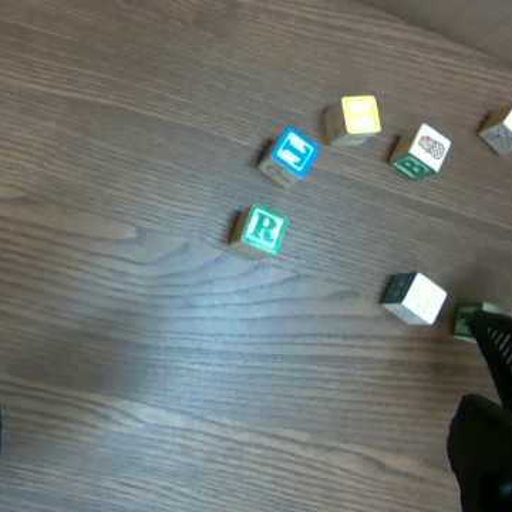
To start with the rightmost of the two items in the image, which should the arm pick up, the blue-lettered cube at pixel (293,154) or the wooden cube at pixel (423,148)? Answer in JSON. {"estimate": "the wooden cube"}
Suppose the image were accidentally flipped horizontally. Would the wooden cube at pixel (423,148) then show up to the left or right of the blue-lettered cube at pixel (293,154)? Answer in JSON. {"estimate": "left"}
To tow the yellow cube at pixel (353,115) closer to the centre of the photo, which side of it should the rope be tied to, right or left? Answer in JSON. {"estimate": "left"}
